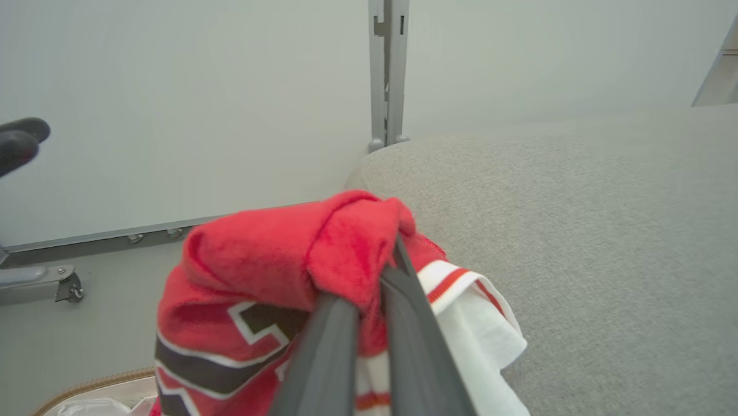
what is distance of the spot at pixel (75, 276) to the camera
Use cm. 63.0 cm
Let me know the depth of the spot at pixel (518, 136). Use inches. 17.5 in
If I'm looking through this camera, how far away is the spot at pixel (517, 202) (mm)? 316 mm
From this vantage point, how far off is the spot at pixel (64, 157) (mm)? 591 mm
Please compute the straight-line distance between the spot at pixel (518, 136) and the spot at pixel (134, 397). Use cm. 61.0 cm
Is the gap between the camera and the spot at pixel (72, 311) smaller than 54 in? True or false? True
